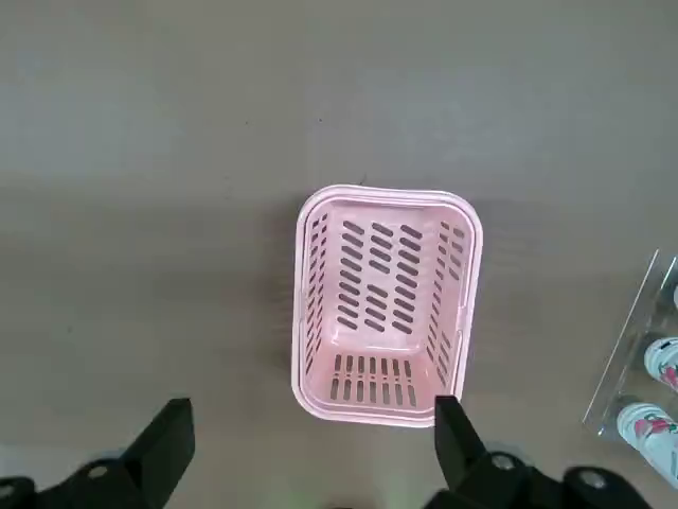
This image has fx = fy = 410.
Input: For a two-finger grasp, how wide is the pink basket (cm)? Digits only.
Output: 19.5
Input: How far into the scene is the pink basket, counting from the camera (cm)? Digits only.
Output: 59.7
